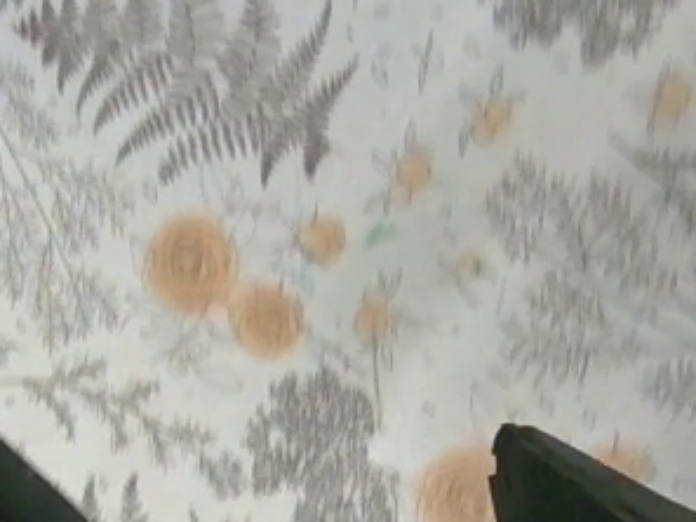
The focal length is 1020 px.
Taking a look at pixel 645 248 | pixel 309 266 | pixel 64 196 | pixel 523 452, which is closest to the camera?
pixel 523 452

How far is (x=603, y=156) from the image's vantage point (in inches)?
15.21

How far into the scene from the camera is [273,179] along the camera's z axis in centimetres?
41.4

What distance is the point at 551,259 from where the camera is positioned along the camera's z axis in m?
0.387

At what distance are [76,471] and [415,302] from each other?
0.163 m

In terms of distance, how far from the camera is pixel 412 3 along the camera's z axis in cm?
40.6

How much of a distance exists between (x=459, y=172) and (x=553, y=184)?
35mm

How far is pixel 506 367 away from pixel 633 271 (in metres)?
0.056

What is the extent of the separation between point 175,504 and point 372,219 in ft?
0.467

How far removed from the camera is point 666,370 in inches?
14.79

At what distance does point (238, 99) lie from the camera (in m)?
0.420

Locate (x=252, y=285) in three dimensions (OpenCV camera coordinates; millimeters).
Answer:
(-40, 10, 413)

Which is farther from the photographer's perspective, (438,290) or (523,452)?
(438,290)

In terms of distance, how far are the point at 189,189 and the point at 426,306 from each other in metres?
0.110

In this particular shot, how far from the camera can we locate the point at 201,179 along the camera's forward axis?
42.1cm

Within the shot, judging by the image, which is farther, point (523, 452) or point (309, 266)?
point (309, 266)

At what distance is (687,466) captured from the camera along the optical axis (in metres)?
0.372

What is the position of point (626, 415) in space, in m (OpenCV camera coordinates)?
(0.098, 0.056, 0.377)

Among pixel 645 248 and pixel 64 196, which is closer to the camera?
pixel 645 248

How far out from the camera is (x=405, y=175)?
402 millimetres

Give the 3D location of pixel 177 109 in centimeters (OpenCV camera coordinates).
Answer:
(-7.2, -6.3, 42.6)

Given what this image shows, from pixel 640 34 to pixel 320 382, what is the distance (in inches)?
6.82

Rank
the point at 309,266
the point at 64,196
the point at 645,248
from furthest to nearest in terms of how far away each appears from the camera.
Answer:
the point at 64,196, the point at 309,266, the point at 645,248
